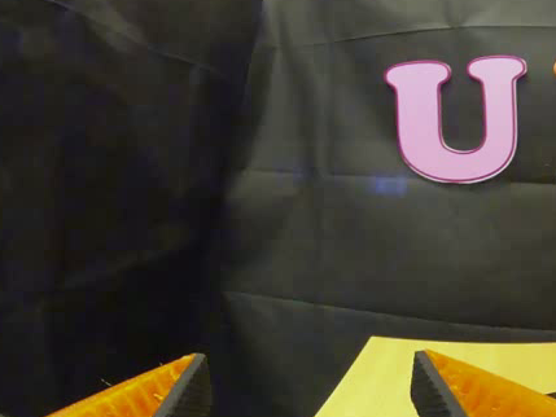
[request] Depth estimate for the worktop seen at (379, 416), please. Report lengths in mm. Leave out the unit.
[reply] 468
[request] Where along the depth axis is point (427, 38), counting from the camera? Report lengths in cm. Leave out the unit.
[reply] 77.1
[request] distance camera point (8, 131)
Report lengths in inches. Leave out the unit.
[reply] 14.7
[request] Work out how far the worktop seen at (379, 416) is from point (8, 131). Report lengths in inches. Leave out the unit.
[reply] 23.3
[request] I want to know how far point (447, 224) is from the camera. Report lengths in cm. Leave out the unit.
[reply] 78.4
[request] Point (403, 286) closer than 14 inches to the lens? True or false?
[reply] false
